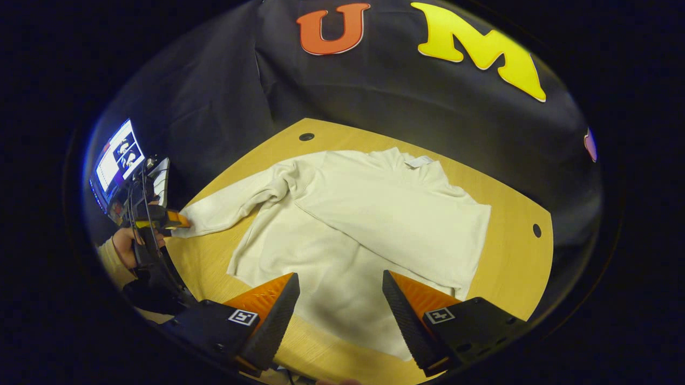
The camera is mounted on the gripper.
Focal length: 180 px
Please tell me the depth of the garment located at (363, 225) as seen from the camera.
About 31.4 centimeters.

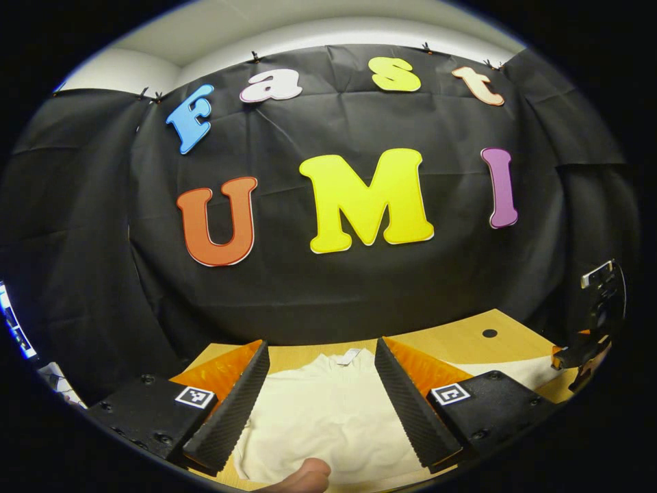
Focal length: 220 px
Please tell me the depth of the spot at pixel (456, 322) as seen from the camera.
About 61.1 centimeters.

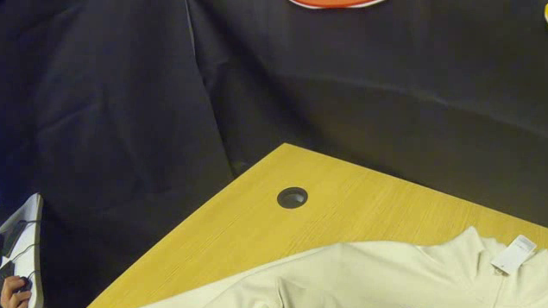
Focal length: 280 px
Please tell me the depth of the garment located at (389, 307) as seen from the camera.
About 25.5 centimeters.

